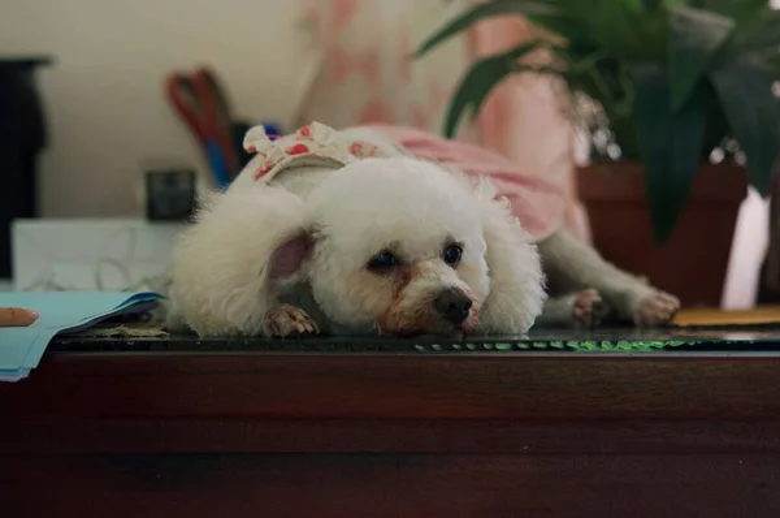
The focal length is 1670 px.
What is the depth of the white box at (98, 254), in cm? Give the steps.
Edge pixels: (11, 253), (170, 253)
Actual span across the line of sight ≈ 11.9 cm
Apparent span = 170 - 11 = 159 px
Distance = focal length · actual span / apparent span = 1670 · 11.9 / 159 = 125.0 cm
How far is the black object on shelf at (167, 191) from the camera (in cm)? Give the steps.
Edge pixels: (145, 194), (196, 194)
Actual span across the line of sight ≈ 4.0 cm
Apparent span = 196 - 145 = 51 px
Distance = focal length · actual span / apparent span = 1670 · 4.0 / 51 = 131.0 cm
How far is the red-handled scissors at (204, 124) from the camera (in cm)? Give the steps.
Edge pixels: (174, 71), (234, 177)
Actual span across the line of sight ≈ 11.0 cm
Apparent span = √((234 - 174)² + (177 - 71)²) = 122 px
Distance = focal length · actual span / apparent span = 1670 · 11.0 / 122 = 150.6 cm
